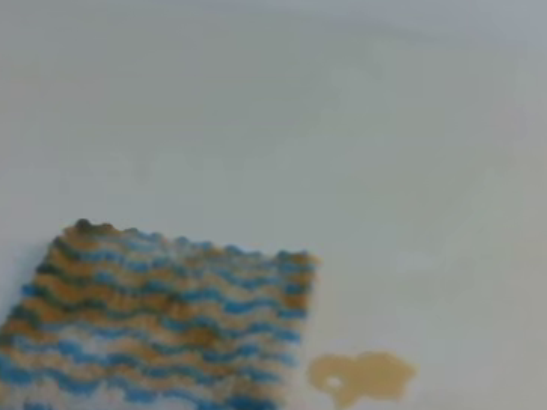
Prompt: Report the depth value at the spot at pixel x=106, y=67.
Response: 0.496 m.

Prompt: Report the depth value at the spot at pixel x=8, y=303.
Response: 0.347 m.

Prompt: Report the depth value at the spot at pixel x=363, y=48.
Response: 0.538 m.

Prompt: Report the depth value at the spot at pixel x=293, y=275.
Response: 0.375 m.

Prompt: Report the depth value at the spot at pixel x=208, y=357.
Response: 0.325 m.

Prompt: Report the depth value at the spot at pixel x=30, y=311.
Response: 0.331 m.

